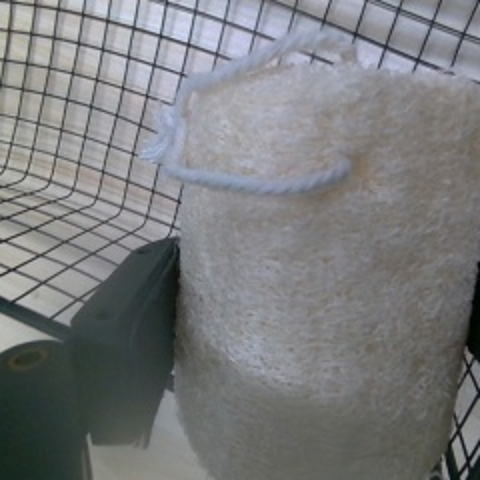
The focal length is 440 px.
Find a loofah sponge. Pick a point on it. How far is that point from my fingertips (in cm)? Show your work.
Where the fingertips would meet: at (315, 265), depth ≈ 11.2 cm
Loofah sponge: at (331, 273), depth ≈ 6.9 cm
Forward = object depth - fingertip depth = 6.9 - 11.2 = -4.3 cm
Right of the fingertips ≈ -0.1 cm
Down from the fingertips ≈ -0.1 cm
Total distance = √(forward² + right² + down²) = √((-4.3)² + (-0.1)² + (-0.1)²) = 4.3 cm
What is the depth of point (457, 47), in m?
0.154
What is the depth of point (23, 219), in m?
0.218
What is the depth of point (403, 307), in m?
0.072
